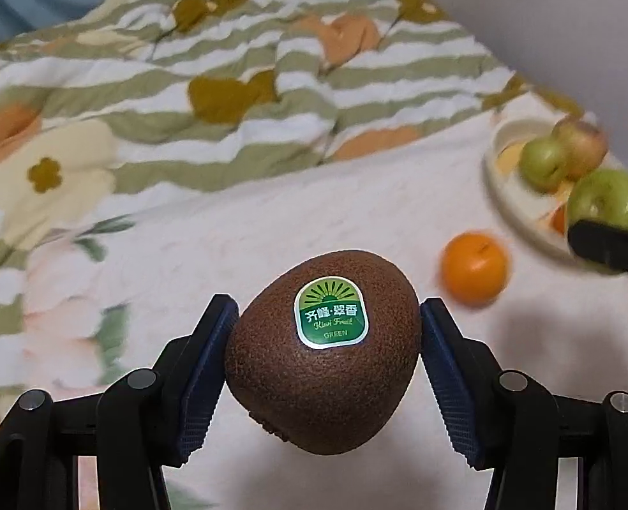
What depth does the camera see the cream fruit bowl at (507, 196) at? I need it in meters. 0.331
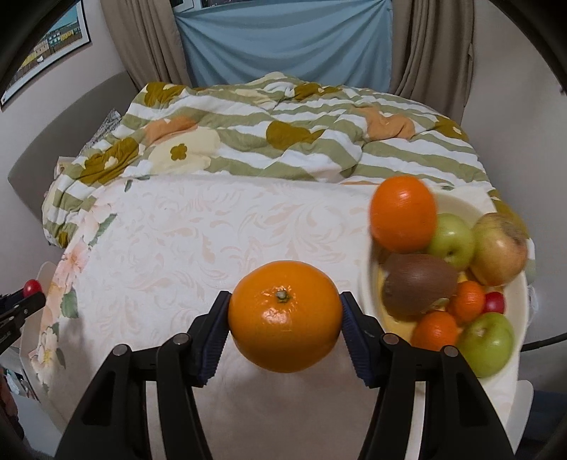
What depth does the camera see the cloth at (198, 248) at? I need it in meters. 0.215
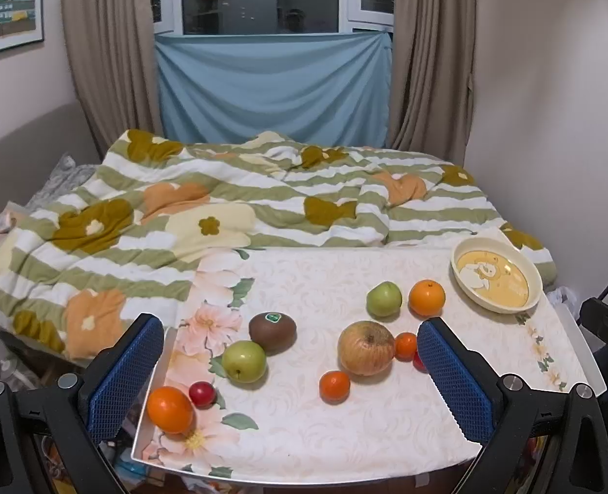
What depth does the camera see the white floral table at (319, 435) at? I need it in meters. 0.298
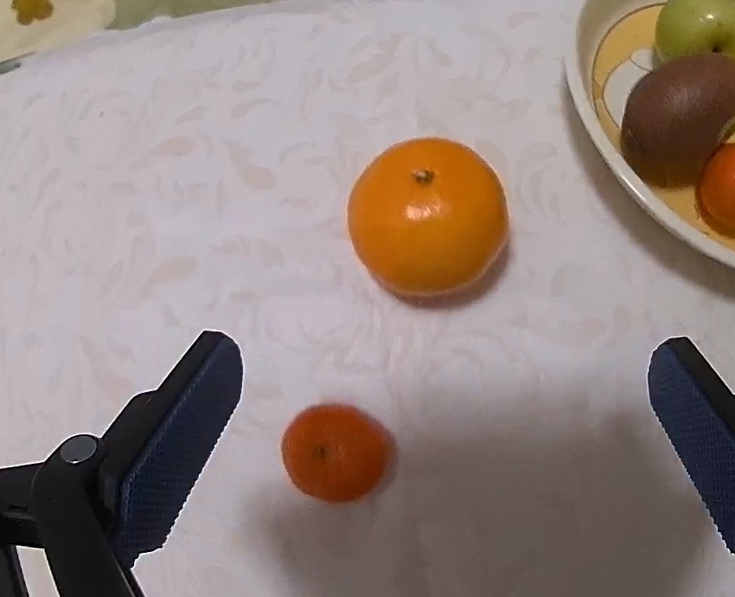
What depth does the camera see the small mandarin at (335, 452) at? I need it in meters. 0.170
